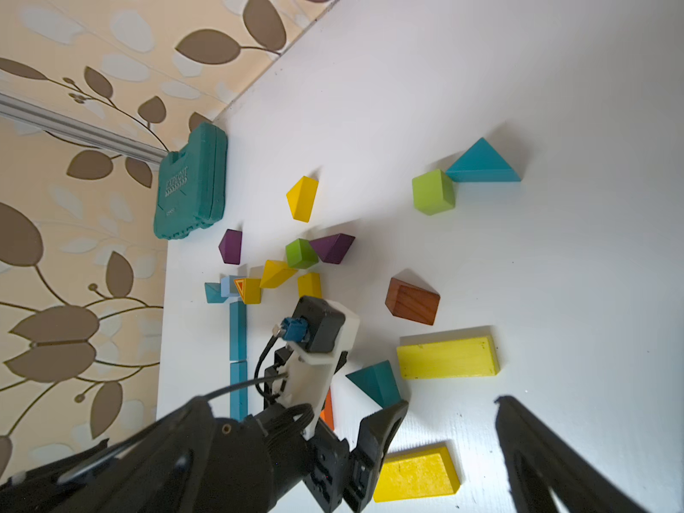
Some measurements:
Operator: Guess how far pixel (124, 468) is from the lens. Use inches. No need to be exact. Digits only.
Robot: 3
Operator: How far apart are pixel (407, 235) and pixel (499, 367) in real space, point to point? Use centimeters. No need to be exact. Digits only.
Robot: 14
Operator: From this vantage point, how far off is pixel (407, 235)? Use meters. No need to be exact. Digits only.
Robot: 0.31
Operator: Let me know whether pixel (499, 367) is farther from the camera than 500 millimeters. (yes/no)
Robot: No.
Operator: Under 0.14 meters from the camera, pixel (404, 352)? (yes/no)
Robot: No.
